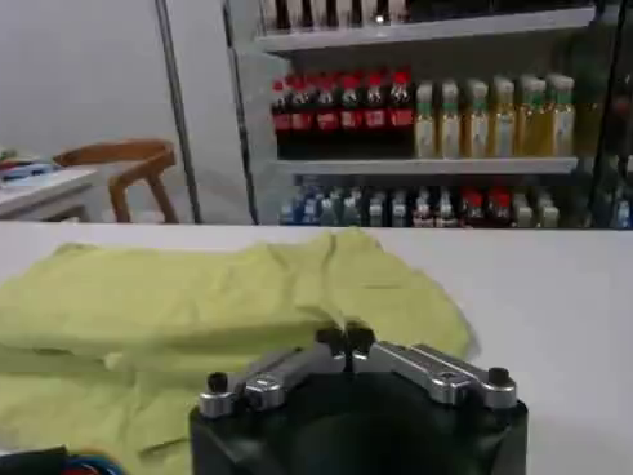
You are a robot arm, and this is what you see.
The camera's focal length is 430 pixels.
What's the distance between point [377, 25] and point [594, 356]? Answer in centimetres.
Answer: Around 109.9cm
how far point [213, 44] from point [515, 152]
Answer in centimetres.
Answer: Around 135.0cm
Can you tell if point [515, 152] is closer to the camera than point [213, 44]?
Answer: Yes
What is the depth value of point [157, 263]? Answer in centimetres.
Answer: Around 52.6cm
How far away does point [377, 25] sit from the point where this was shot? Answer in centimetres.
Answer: Around 117.2cm
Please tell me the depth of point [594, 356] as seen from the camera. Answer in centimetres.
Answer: Around 30.1cm
